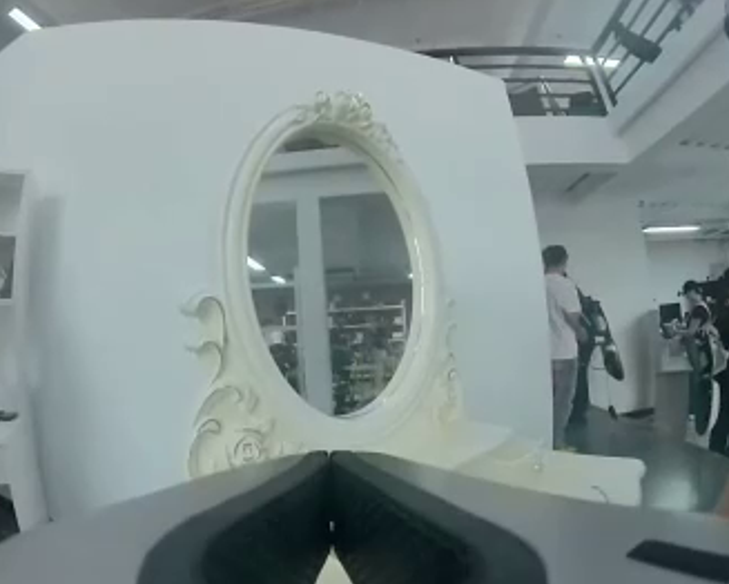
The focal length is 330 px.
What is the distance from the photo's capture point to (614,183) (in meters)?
4.080

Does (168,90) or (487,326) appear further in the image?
(168,90)

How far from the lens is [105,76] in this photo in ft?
4.516

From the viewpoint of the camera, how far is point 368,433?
609 millimetres

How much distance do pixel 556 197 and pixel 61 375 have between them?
16.847 feet

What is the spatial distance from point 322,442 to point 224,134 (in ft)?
4.286

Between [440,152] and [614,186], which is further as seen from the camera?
[614,186]

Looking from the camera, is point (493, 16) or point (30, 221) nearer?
point (30, 221)

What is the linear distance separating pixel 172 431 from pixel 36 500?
795mm

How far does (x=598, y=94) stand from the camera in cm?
297.5

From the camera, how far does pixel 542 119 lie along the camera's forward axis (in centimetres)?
286.2

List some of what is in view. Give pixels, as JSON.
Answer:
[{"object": "oval mirror", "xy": [326, 275]}]

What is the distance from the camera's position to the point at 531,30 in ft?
13.209

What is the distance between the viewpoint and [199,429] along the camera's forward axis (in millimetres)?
404

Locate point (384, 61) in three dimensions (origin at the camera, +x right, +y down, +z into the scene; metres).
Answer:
(0.105, -0.952, 1.245)

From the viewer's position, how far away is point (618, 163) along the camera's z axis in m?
2.809

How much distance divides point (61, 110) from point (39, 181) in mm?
474

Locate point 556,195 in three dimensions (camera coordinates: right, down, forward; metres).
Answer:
(2.505, -1.244, 4.089)
